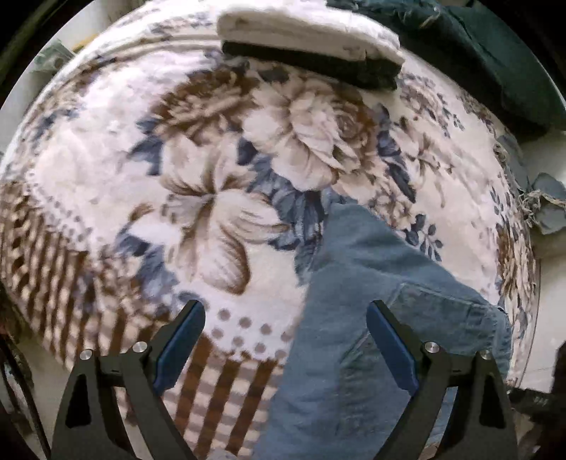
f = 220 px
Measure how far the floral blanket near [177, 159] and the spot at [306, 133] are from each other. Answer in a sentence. I get 146 millimeters.
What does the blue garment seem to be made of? It seems to be made of denim.
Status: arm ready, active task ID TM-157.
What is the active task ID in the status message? The active task ID is TM-157.
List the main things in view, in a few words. Gripper, floral bedding, blue garment, folded cloth
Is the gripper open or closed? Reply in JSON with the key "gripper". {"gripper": "open"}
